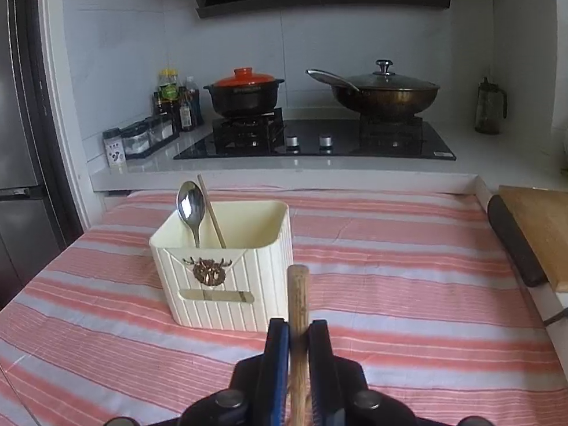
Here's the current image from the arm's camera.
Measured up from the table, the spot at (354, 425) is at 250 mm.
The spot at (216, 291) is 63 mm above the table.
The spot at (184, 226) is 101 mm above the table.
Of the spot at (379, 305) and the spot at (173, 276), the spot at (173, 276) is higher.
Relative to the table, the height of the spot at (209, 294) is 56 mm.
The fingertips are 226 mm off the table.
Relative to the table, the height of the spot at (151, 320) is 0 mm.
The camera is 322 mm above the table.
